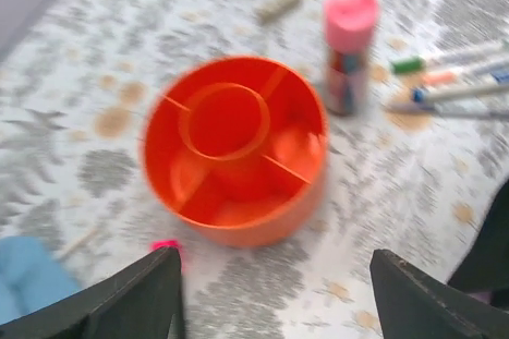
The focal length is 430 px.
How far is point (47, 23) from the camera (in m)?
0.534
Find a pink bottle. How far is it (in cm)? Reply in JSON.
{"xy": [350, 8], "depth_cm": 32.6}
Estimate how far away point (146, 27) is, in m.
0.513
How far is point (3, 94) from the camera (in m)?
0.498
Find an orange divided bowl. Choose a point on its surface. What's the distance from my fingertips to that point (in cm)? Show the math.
Where the fingertips would meet: pixel (274, 257), depth ≈ 14.9 cm
Orange divided bowl: pixel (237, 136), depth ≈ 37.1 cm
Forward = object depth − fingertip depth = 37.1 − 14.9 = 22.2 cm
Right of the fingertips ≈ -3.4 cm
Down from the fingertips ≈ -7.8 cm
Straight-line distance = √(forward² + right² + down²) = √(22.2² + (-3.4)² + (-7.8)²) = 23.8 cm
